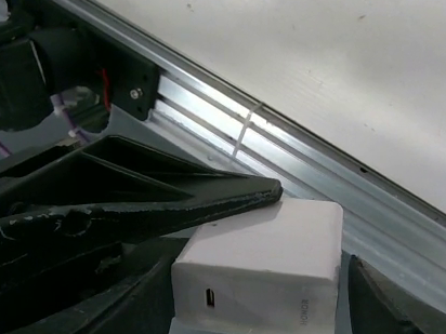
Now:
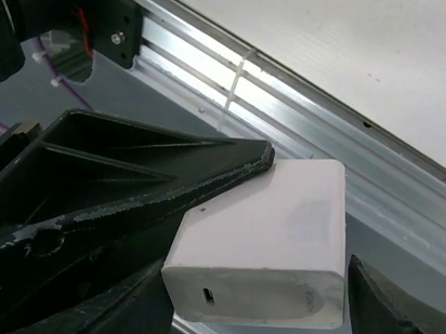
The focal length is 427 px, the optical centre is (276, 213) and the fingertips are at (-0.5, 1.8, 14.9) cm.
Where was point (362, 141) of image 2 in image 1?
[360, 185]
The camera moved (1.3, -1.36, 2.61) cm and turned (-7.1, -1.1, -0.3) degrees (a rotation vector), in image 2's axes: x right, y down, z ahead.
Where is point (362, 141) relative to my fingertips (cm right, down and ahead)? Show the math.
Match in image 1: (360, 185)
Lens distortion: small, but the shift is too small to rely on once the turn is undone
Depth by eye ≈ 37.7 cm
Right of the camera = (x - centre x) × depth / focal length = (362 - 276) × 37.7 / 427 = 7.6 cm
Down from the camera = (y - centre y) × depth / focal length = (141 - 213) × 37.7 / 427 = -6.4 cm
From the fingertips = (right, down, depth) - fingertips = (7.6, -6.4, 37.7) - (-0.5, 1.8, 14.9) = (8.1, -8.2, 22.8) cm
Between the fingers? no
